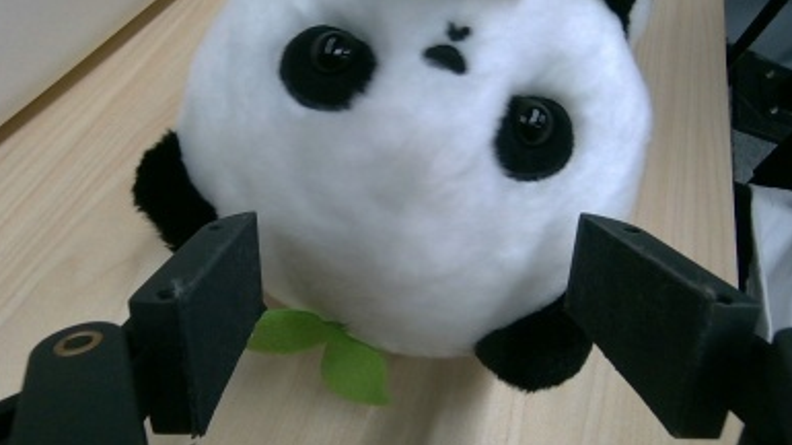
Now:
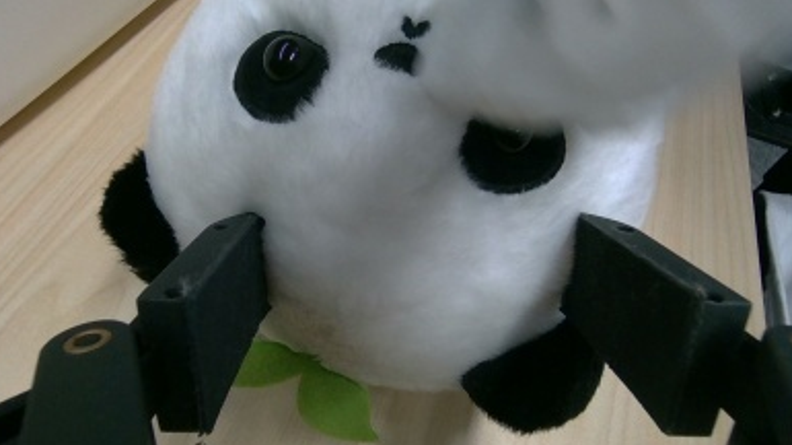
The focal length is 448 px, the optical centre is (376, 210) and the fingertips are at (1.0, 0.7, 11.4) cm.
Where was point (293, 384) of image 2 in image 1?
[319, 350]
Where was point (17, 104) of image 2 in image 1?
[35, 90]
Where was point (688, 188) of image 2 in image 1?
[672, 177]
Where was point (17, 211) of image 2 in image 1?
[37, 190]
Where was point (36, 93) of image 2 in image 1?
[52, 80]
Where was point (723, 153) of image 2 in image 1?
[706, 145]
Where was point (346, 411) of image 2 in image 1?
[365, 375]
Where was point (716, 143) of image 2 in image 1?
[701, 135]
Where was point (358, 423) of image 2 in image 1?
[374, 387]
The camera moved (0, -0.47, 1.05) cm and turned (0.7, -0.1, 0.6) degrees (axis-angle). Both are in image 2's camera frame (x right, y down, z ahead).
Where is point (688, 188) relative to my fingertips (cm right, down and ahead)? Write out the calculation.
Match in image 1: (672, 177)
Lens distortion: small
With the camera's turn undone = (672, 177) rotated by (-0.7, 0.1, -0.6) degrees = (673, 179)
Parallax in x = 673 - 688 = -15 px
Pixels from centre = 673 - 376 = 297 px
Depth = (focal length * move right - pixels from centre * move ahead) / parallax = (448 * 0 - 297 * 1.05) / (-15) = (0 - 311.85) / (-15) = -311.85 / (-15) = 20.8 cm
Right of the camera = (x - centre x) * depth / focal length = (688 - 376) * 20.8 / 448 = 14.5 cm
Down from the camera = (y - centre y) * depth / focal length = (188 - 210) * 20.8 / 448 = -1.0 cm
Offset = (right, down, depth) - fingertips = (14.5, -1.0, 20.8) - (1.0, 0.7, 11.4) = (13.5, -1.7, 9.4) cm
Would closing now pinch that exact spot? no
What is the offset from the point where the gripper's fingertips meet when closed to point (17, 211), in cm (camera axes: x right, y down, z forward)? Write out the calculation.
Match in image 1: (37, 190)
Lens distortion: small
With the camera's turn undone = (37, 190) rotated by (-0.7, 0.1, -0.6) degrees = (38, 199)
Parallax in x = 38 - 17 = 21 px
Pixels from centre = 38 - 376 = -338 px
Depth = (focal length * move right - pixels from centre * move ahead) / parallax = (448 * 0 - (-338) * 1.05) / 21 = (0 - (-354.9)) / 21 = 354.9 / 21 = 16.9 cm
Right of the camera ~ -13.7 cm
Down from the camera ~ 0.0 cm
Offset = (right, down, depth) - fingertips = (-13.7, 0.0, 16.9) - (1.0, 0.7, 11.4) = (-14.7, -0.7, 5.5) cm
Would closing now pinch that exact spot? no
